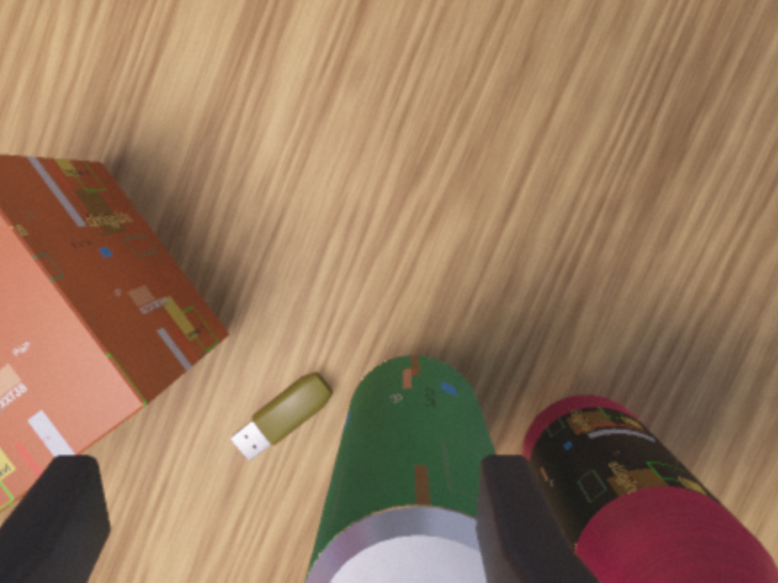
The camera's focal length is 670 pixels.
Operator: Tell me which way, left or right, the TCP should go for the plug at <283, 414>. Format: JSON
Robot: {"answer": "left"}
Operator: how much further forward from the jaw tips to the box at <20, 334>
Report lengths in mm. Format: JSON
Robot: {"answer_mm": 77}
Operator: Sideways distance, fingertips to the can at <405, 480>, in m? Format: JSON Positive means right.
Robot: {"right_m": 0.022}
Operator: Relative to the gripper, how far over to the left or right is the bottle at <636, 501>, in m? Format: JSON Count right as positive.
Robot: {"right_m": 0.086}
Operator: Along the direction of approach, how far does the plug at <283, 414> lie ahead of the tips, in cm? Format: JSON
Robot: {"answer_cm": 13.6}
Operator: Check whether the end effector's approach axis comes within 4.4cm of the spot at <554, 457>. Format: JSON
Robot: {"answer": false}
